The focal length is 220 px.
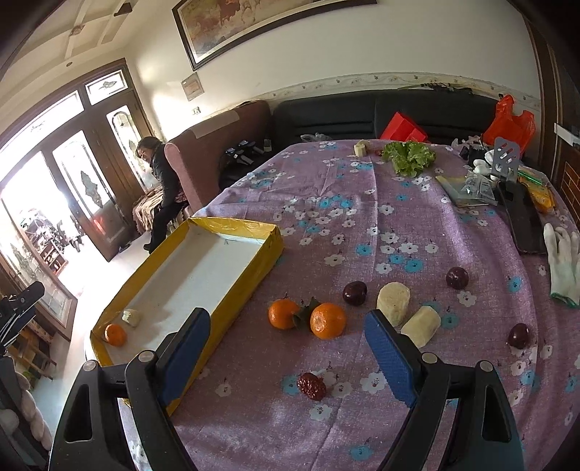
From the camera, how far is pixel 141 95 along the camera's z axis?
84.58 inches

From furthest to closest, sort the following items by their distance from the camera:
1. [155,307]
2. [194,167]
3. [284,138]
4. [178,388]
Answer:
[284,138], [194,167], [155,307], [178,388]

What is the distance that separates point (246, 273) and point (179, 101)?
2.859 meters

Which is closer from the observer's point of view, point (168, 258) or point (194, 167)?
point (168, 258)

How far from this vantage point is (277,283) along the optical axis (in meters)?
0.292

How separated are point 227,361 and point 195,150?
136.1 cm

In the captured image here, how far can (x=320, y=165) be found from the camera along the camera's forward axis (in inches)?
21.36

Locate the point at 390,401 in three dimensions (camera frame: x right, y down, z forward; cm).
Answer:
(9.2, 13.4, 14.8)

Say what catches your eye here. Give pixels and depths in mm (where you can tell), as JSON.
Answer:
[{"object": "dark phone", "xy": [522, 221]}, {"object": "white glove", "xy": [562, 265]}, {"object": "pale chunk", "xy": [361, 149], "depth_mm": 515}, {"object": "purple flowered tablecloth", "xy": [363, 225], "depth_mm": 327}, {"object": "wrinkled red date", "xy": [312, 386], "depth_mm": 169}]

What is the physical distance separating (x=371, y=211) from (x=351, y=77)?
1.502m

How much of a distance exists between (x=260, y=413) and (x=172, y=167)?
5.055ft

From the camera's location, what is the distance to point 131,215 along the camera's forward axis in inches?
100.64

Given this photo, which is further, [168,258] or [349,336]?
[168,258]

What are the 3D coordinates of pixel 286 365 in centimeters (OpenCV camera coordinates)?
(0.0, 11.7, 20.6)

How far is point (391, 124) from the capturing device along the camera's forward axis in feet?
2.935

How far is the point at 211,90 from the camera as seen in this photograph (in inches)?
70.56

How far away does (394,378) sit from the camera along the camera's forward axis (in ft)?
0.228

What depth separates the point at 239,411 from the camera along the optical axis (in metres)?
0.176
